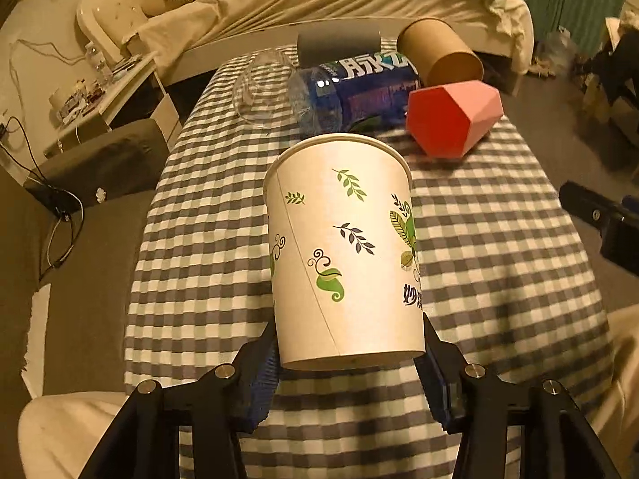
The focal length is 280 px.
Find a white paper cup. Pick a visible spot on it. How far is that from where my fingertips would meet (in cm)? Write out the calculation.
Where the fingertips would meet: pixel (347, 320), depth: about 13.1 cm
White paper cup: pixel (345, 247), depth: about 8.7 cm
Forward = object depth - fingertip depth = 8.7 - 13.1 = -4.4 cm
Right of the fingertips: about -0.1 cm
Down from the fingertips: about -3.5 cm
Total distance = sqrt(forward^2 + right^2 + down^2) = sqrt((-4.4)^2 + (-0.1)^2 + (-3.5)^2) = 5.6 cm
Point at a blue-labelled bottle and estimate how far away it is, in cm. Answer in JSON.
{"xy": [358, 93], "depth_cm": 20.1}
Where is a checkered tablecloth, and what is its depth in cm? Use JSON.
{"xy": [493, 233], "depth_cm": 19.5}
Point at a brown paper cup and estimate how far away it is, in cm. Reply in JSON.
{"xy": [437, 53], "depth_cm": 22.9}
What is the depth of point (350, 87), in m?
0.196
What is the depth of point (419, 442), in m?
0.129
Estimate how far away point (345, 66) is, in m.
0.201
